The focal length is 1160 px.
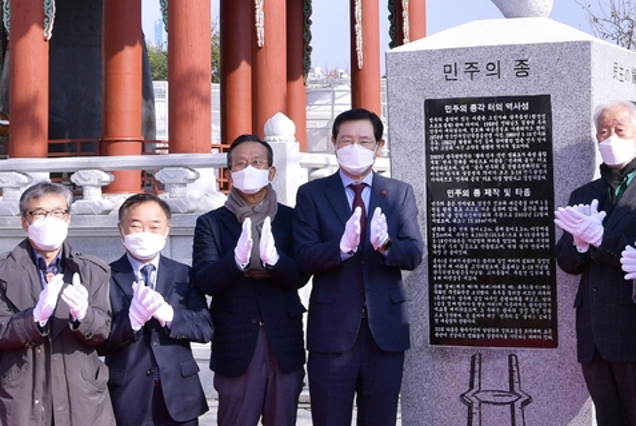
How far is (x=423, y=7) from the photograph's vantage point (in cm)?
1573

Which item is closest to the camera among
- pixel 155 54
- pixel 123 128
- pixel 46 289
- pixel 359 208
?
pixel 46 289

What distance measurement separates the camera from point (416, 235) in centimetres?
468

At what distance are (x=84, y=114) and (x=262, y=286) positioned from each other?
10.1 metres

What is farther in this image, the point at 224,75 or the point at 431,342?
the point at 224,75

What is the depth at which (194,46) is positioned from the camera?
11.2 m

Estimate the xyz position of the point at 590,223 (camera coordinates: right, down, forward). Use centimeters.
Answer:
(101, 4, 428)

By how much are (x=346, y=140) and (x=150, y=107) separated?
10535mm

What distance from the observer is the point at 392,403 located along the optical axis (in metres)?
4.75

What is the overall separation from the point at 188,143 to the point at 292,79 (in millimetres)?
4929

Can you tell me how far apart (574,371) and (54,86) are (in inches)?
417

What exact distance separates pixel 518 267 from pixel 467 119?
0.67m

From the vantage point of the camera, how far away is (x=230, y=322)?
467cm

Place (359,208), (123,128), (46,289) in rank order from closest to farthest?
(46,289) < (359,208) < (123,128)

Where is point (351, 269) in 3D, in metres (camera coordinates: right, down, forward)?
(0.14, 0.22, 4.68)

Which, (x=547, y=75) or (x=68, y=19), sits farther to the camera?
(x=68, y=19)

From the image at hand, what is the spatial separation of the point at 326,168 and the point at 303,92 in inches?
216

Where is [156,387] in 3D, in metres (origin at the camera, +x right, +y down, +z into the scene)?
(-0.59, 0.65, 4.37)

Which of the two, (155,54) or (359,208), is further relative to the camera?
(155,54)

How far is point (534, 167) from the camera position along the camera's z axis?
486 centimetres

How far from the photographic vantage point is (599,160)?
4781 mm

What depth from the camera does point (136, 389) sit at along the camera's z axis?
4272 mm

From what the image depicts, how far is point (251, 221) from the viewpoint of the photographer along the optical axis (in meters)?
4.62
